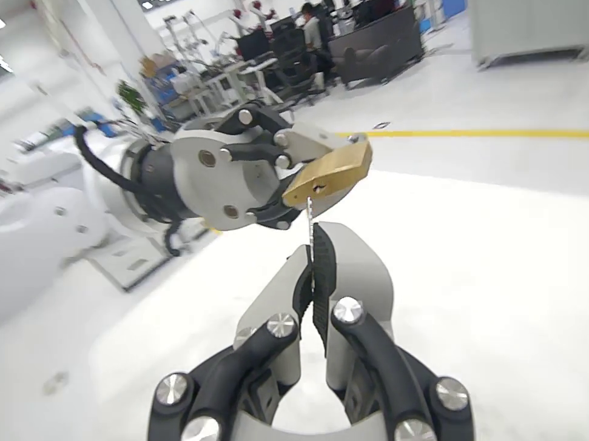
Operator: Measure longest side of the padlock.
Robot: ~5.4 cm
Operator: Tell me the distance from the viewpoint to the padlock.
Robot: ~15.1 cm
